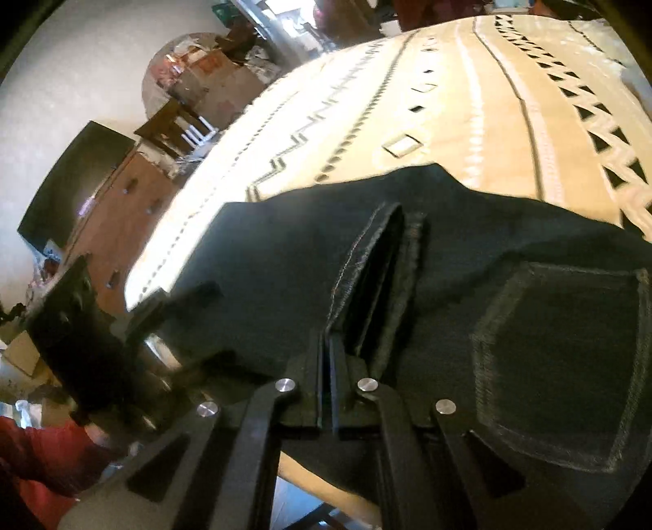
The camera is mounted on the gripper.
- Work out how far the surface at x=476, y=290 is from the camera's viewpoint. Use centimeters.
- 12.3cm
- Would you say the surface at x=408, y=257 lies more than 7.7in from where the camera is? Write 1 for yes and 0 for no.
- 0
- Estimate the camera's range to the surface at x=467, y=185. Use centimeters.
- 19.1cm
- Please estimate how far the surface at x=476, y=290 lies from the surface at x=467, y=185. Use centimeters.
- 11.9cm
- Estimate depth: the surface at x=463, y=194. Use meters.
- 0.175m
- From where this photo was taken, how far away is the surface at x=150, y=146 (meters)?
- 1.241m
